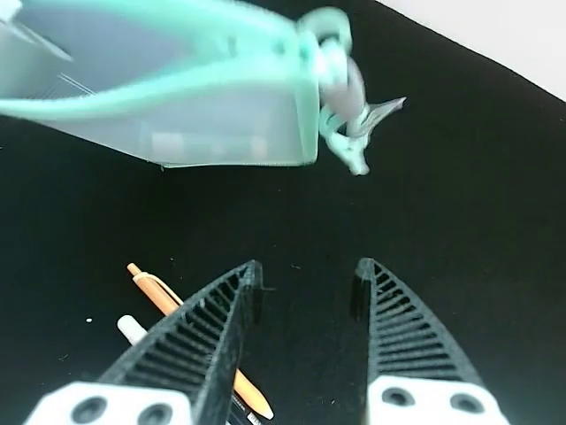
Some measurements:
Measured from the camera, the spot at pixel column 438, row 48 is 41.1 centimetres away.
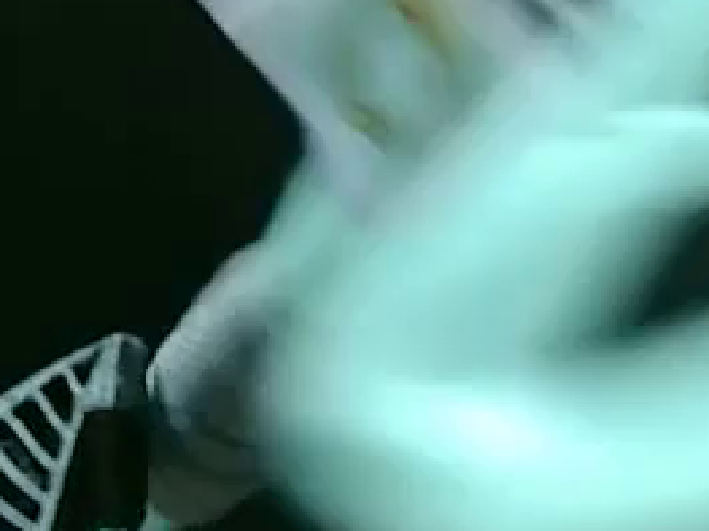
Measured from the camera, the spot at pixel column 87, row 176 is 47.1 centimetres away.
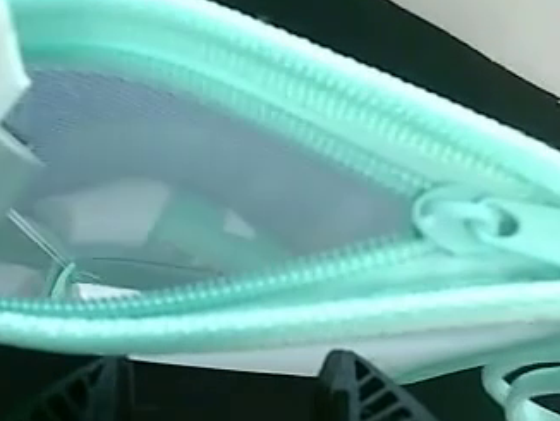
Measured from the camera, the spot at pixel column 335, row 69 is 12.3 centimetres away.
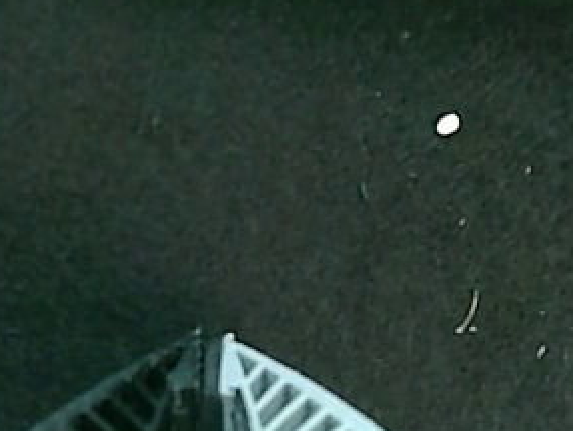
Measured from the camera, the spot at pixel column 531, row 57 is 15.2 centimetres away.
